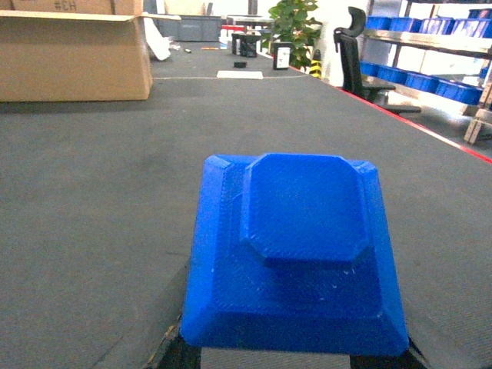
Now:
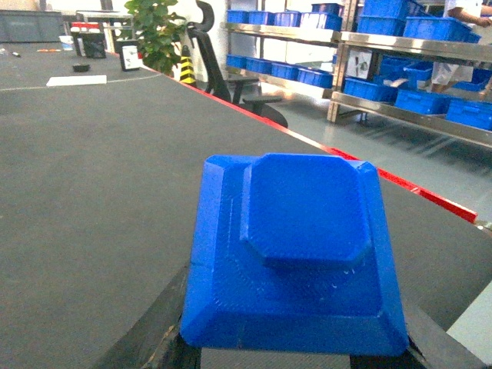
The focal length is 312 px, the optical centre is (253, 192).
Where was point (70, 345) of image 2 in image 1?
hidden
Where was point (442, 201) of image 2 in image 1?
out of view
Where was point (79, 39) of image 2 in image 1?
[237, 40]
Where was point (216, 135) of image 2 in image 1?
[371, 134]
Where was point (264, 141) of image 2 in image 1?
[420, 146]
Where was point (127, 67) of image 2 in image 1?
[278, 66]
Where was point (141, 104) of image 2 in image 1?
[297, 100]
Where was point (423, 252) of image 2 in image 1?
out of view
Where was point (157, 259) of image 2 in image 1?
hidden
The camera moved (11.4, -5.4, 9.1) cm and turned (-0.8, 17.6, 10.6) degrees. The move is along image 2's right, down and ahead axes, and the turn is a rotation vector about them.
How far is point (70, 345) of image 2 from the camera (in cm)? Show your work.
In image 1: hidden, so can't triangulate
Depth by eye ≈ 29.8 cm
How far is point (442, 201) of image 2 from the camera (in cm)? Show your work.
In image 1: out of view, so can't triangulate
Depth by eye ≈ 57.2 cm
